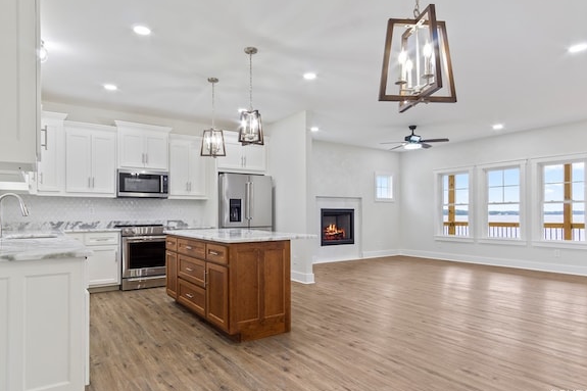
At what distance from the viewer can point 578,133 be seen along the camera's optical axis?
22.1 ft

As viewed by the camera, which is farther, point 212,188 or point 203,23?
point 212,188

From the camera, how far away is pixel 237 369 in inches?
104

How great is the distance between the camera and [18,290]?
1847 mm

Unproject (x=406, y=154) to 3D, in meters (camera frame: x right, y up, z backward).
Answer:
(3.01, 1.09, -9.71)

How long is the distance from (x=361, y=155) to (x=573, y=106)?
4.27 metres

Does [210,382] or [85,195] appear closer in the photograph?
[210,382]

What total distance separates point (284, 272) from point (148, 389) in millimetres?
1454

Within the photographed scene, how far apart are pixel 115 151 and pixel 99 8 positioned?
291 centimetres

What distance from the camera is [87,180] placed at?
517 cm

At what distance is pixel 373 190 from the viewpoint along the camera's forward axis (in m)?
9.21

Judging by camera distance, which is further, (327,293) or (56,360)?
(327,293)

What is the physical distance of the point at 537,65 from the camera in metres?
4.08

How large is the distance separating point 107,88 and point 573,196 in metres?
8.35

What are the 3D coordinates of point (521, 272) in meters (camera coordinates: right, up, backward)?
(4.33, -1.45, -7.02)

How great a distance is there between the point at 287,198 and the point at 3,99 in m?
4.63

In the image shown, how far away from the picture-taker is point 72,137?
5072mm

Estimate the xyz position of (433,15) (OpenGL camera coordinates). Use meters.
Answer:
(0.66, 0.85, -1.71)

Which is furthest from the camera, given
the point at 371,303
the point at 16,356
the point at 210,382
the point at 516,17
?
the point at 371,303

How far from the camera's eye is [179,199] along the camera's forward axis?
619 centimetres

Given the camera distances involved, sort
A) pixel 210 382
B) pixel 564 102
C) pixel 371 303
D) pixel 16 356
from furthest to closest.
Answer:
1. pixel 564 102
2. pixel 371 303
3. pixel 210 382
4. pixel 16 356

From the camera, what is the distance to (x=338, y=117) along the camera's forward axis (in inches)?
250

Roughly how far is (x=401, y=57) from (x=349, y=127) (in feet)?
17.2
